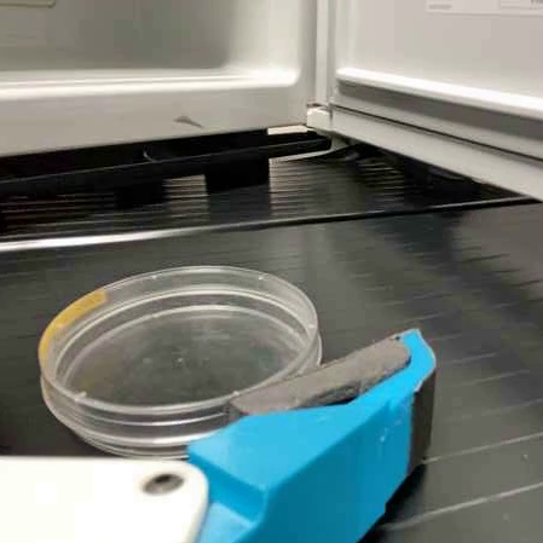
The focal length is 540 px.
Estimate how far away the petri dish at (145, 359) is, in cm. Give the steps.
Physical size ~ 9.8 cm
Edges: (64, 422), (277, 277)
Apparent size = sqrt((277 - 64)**2 + (422 - 277)**2) = 258 px
Depth = focal length * physical size / apparent size = 540 * 9.8 / 258 = 20.5 cm
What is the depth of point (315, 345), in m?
0.19
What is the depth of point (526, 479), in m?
0.16
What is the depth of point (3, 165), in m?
0.32
